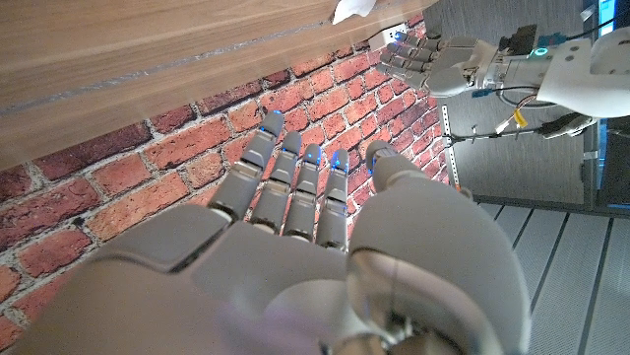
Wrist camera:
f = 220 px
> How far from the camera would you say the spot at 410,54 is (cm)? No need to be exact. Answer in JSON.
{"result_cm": 43}
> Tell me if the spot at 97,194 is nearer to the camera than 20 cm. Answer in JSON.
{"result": false}
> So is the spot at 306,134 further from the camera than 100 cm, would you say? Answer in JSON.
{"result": false}
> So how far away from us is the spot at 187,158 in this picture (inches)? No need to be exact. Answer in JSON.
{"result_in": 21}
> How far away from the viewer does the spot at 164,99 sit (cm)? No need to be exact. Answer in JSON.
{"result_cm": 41}
